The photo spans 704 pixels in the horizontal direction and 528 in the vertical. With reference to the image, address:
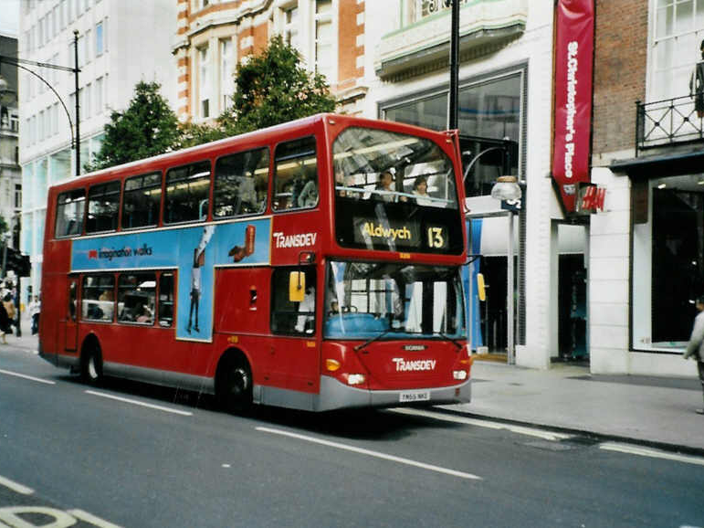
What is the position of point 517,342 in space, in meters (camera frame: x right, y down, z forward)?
(3.87, 1.83, 19.27)

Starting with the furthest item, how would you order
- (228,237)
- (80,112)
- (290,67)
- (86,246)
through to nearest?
1. (80,112)
2. (290,67)
3. (86,246)
4. (228,237)

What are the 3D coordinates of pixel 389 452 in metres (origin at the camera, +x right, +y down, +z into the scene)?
(0.41, 2.09, 9.11)

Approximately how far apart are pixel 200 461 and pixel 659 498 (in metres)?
4.38

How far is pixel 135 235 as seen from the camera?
14.3m

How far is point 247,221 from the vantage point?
11641 mm

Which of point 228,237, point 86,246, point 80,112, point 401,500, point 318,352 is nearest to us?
point 401,500

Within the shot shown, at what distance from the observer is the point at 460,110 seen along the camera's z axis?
21047mm

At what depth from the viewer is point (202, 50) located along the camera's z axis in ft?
106

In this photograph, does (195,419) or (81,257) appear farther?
(81,257)

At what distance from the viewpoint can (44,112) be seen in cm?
5353

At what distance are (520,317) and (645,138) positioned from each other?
4933 mm

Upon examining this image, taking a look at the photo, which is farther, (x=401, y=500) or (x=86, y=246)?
(x=86, y=246)

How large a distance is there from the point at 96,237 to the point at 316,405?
7.24 m

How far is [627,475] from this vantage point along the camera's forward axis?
26.5 ft

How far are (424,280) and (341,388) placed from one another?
186cm

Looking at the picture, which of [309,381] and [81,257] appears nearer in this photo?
[309,381]

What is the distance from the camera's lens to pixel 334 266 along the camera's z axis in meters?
10.1

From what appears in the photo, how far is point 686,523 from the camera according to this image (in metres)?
6.25

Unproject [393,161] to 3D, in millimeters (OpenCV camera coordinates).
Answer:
(539, -1348, 10789)

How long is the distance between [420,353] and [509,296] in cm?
893

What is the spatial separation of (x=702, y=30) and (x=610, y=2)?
220cm

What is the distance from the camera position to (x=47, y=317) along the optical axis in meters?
17.3
